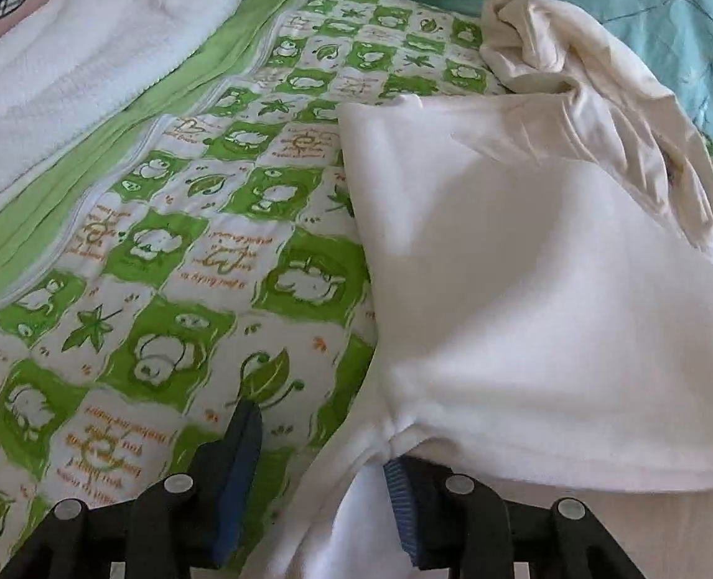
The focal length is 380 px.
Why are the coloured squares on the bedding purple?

The coloured squares aren't purple; they are green.

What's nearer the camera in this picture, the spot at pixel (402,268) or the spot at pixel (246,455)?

the spot at pixel (246,455)

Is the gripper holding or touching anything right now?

Cream fabric is between its open jaws, not clearly gripped

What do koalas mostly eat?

Koalas mostly eat eucalyptus leaves.

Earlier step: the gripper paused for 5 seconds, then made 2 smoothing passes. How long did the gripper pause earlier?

5 seconds

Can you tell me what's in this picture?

A cream-white garment lies on green-and-white patterned bedding, with the black jaws of a gripper open at the bottom edge.

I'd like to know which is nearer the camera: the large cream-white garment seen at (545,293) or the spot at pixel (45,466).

the spot at pixel (45,466)

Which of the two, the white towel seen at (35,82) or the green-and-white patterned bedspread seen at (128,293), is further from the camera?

the white towel

